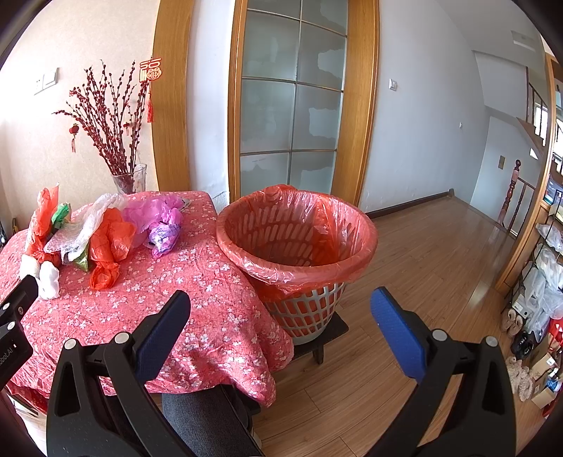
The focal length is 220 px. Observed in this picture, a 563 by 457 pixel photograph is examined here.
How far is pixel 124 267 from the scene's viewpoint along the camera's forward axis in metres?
0.260

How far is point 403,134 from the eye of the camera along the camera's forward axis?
156.5 centimetres

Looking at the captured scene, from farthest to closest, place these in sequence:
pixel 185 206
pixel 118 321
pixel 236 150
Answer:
pixel 236 150 → pixel 185 206 → pixel 118 321

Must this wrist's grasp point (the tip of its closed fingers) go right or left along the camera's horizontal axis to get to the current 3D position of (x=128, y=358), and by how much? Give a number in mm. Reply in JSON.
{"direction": "left", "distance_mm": 55}

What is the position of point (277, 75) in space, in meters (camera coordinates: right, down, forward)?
(-0.023, -1.002, 1.163)

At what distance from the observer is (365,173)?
156.2 centimetres

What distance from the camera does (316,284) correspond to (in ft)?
0.888

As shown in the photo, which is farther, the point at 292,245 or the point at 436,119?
the point at 436,119

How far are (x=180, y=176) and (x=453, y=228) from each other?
2642 millimetres

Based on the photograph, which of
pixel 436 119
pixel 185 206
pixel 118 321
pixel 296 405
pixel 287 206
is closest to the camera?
pixel 118 321

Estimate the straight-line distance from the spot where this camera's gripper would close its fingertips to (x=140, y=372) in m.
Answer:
0.094

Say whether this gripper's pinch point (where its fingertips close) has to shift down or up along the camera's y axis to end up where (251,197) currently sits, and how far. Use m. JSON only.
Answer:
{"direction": "up", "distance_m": 0.102}

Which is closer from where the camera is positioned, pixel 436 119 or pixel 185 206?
pixel 185 206

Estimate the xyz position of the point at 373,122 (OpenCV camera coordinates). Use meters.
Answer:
(0.672, -0.773, 1.349)

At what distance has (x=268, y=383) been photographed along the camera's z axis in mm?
255

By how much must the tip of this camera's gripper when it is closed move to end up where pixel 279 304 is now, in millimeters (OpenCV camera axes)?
(-3, 83, 197)

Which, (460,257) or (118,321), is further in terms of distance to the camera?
(460,257)

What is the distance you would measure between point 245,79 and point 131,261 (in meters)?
1.267

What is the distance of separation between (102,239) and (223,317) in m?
0.231

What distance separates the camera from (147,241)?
12.00 inches

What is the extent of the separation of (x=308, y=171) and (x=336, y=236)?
129.1 cm

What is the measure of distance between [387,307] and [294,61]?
157.5 cm

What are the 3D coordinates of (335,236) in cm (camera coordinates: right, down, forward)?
(12.2, 1.7, 47.4)

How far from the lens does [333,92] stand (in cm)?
139.3

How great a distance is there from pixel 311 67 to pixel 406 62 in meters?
0.873

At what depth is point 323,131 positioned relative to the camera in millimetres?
1545

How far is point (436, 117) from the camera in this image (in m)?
1.700
